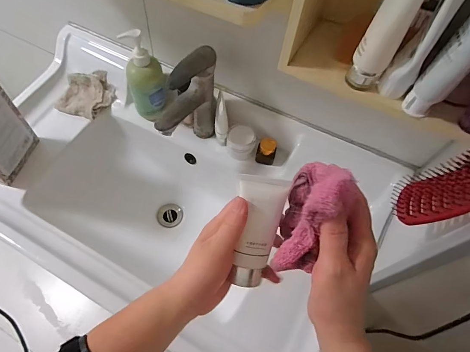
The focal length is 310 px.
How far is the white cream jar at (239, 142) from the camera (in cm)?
62.6
